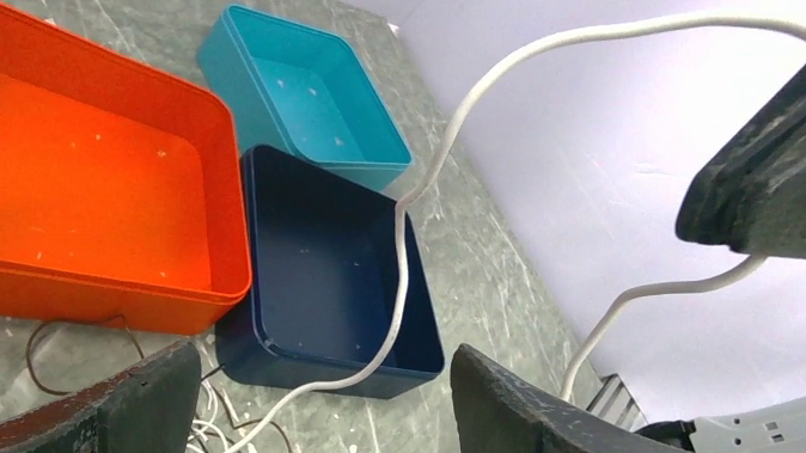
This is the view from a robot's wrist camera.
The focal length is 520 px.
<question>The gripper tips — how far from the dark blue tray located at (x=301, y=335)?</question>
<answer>About 279 mm straight-line.</answer>
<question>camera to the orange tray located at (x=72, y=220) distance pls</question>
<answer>Estimated at 340 mm.</answer>
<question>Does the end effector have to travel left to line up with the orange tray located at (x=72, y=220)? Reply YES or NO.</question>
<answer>YES</answer>
